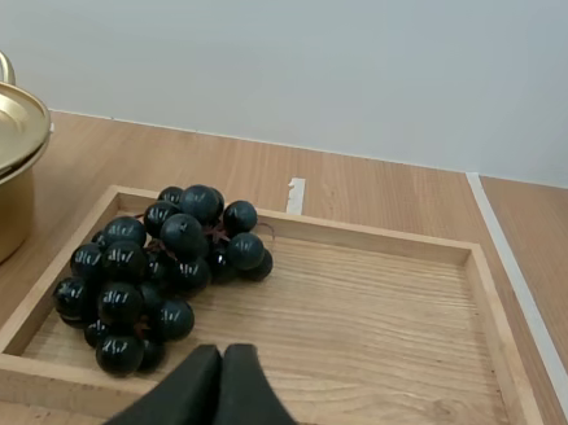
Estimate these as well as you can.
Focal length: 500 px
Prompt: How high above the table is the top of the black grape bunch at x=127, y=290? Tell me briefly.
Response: The top of the black grape bunch at x=127, y=290 is 2.6 in above the table.

